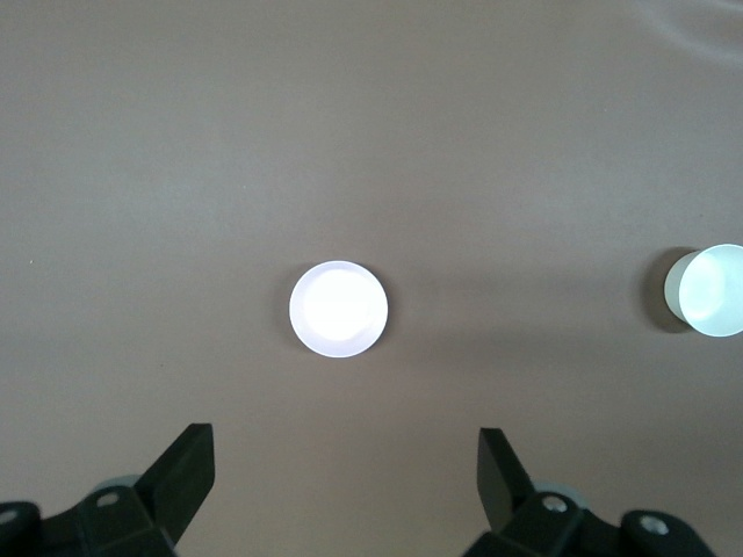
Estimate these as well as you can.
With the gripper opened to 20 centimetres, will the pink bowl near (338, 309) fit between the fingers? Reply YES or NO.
YES

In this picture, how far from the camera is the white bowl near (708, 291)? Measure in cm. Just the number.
58.1

